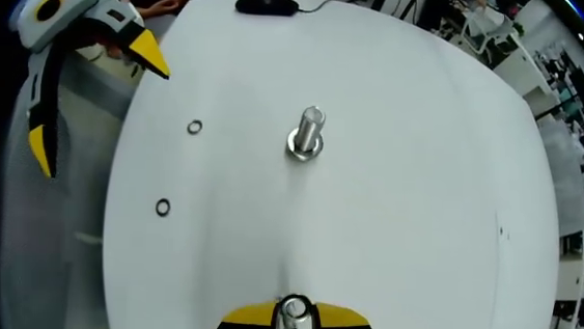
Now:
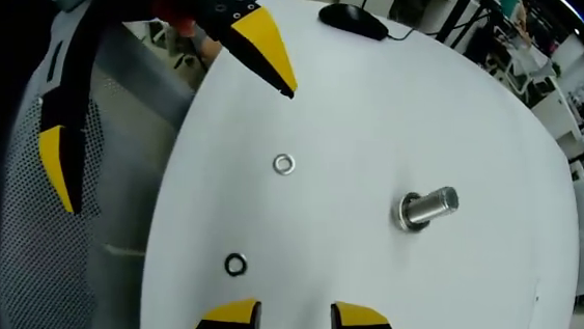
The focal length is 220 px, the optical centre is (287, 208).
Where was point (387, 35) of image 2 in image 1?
[298, 10]
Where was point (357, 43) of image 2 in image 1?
[268, 22]
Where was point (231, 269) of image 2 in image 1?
[160, 211]
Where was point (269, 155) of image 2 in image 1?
[185, 122]
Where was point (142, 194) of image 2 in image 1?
[101, 175]
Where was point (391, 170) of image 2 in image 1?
[289, 116]
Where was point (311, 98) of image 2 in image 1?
[220, 74]
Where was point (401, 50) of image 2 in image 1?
[315, 20]
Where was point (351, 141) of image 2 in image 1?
[251, 100]
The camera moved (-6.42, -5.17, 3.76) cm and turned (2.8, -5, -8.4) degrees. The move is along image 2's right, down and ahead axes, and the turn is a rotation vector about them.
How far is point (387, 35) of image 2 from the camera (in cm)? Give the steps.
Match in image 1: (298, 10)
Lens distortion: too large to triangulate
Depth by eye ≈ 24.7 cm
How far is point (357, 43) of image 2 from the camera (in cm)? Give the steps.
Match in image 1: (268, 22)
Lens distortion: too large to triangulate
Depth by eye ≈ 23.9 cm
